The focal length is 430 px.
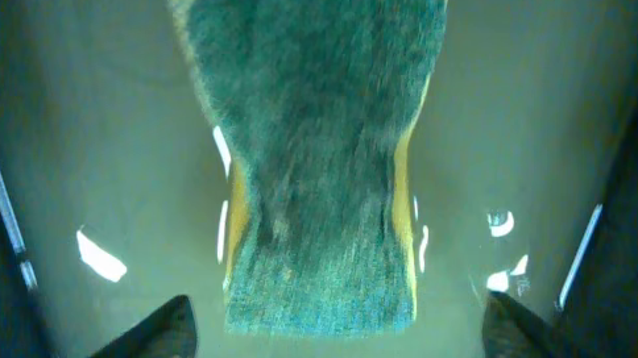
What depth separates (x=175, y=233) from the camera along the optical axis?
136 millimetres

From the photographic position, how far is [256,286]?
0.112 m

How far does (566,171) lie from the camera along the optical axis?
0.400ft

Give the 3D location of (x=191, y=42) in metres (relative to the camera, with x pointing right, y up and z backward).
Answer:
(-0.026, 0.028, -0.088)

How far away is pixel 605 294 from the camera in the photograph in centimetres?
12.3

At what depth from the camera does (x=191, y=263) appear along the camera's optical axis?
14.2cm

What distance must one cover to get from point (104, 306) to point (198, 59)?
104 mm

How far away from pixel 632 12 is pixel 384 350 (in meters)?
0.132

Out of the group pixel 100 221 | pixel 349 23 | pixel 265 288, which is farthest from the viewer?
pixel 100 221

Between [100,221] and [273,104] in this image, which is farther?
[100,221]

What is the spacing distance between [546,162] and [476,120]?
0.085ft

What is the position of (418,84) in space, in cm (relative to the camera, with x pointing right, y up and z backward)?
(2.1, 2.0, -8.9)

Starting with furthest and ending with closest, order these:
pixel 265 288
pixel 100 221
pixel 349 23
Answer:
pixel 100 221 → pixel 265 288 → pixel 349 23

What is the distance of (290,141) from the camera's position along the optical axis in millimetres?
94

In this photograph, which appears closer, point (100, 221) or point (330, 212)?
point (330, 212)

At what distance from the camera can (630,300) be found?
114 mm

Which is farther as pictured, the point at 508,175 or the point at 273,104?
the point at 508,175

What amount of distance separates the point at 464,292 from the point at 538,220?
0.116 feet

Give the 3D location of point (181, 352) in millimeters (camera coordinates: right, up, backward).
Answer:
(-28, -35, -89)

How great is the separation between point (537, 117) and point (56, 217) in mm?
144

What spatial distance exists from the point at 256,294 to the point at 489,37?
0.292 ft

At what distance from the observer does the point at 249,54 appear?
8.7cm

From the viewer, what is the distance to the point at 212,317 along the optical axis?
15.3 cm
